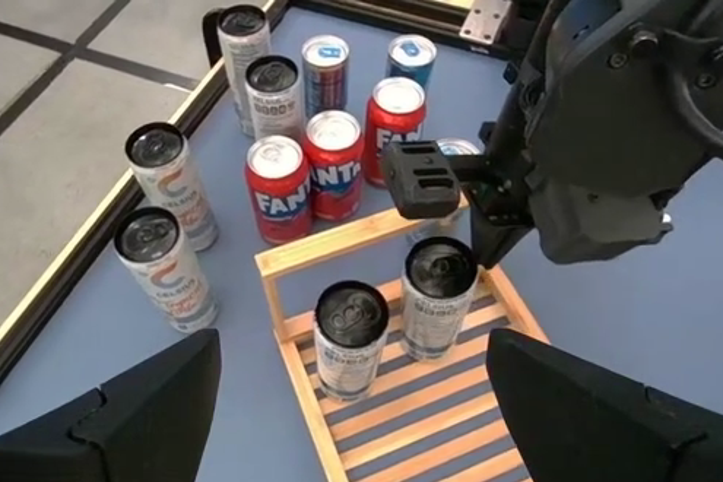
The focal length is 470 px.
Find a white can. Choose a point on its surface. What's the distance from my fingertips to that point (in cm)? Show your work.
Where the fingertips would meet: at (355, 349), depth ≈ 11.0 cm
White can: at (438, 297), depth ≈ 35.2 cm
Forward = object depth - fingertip depth = 35.2 - 11.0 = 24.2 cm
Right of the fingertips ≈ 8.5 cm
Down from the fingertips ≈ 0.3 cm
Distance = √(forward² + right² + down²) = √(24.2² + 8.5² + 0.3²) = 25.7 cm
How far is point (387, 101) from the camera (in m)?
0.50
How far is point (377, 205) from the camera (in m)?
0.58
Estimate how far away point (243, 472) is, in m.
0.43
